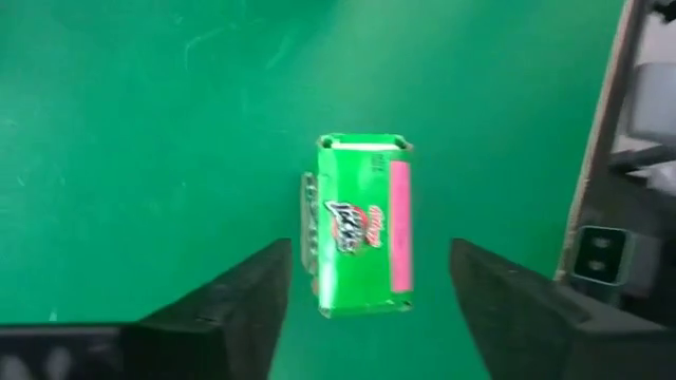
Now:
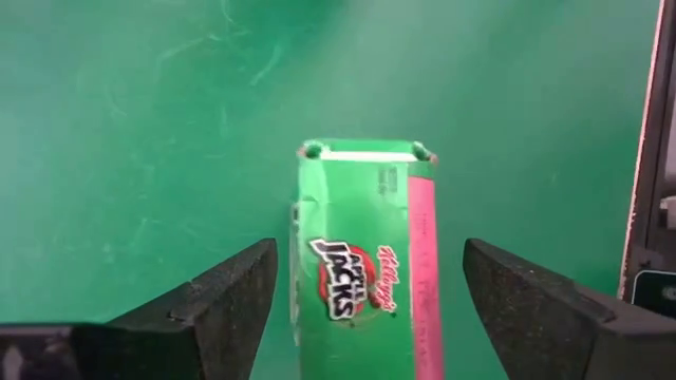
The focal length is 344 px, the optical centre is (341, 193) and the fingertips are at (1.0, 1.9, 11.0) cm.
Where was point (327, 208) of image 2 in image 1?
[338, 181]
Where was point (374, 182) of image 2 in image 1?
[368, 164]
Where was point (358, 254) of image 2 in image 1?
[357, 211]
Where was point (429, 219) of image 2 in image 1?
[404, 189]
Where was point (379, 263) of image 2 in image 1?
[370, 216]
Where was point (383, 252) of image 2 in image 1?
[373, 210]
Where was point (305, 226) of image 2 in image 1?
[322, 192]
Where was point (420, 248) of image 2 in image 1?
[398, 208]
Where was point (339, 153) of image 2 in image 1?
[345, 144]
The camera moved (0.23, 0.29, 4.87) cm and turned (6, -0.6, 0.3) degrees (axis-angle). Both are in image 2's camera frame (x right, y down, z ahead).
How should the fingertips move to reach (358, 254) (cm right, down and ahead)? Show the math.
Same point in image 1: (357, 211)
Lens distortion: small
Corrected for the turn = (357, 211) rotated by (-6, 0.6, -0.3) degrees = (361, 247)
Parallax in y = 247 - 254 = -7 px, too small to triangulate
Depth ≈ 9.0 cm
Right of the camera = (x - centre x) × depth / focal length = (358 - 341) × 9.0 / 344 = 0.4 cm
Down from the camera = (y - centre y) × depth / focal length = (254 - 193) × 9.0 / 344 = 1.6 cm
From the fingertips = (right, down, depth) - fingertips = (0.4, 1.6, 9.0) - (1.0, 1.9, 11.0) = (-0.6, -0.3, -2.0) cm
Between the fingers? yes
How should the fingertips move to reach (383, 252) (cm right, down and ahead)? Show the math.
Same point in image 1: (373, 210)
Lens distortion: small
Corrected for the turn = (373, 210) rotated by (-6, 0.6, -0.3) degrees = (377, 246)
Parallax in x = 377 - 383 = -6 px, too small to triangulate
Depth ≈ 9.0 cm
Right of the camera = (x - centre x) × depth / focal length = (383 - 341) × 9.0 / 344 = 1.1 cm
Down from the camera = (y - centre y) × depth / focal length = (252 - 193) × 9.0 / 344 = 1.5 cm
From the fingertips = (right, down, depth) - fingertips = (1.1, 1.5, 9.0) - (1.0, 1.9, 11.0) = (0.1, -0.4, -2.0) cm
Between the fingers? yes
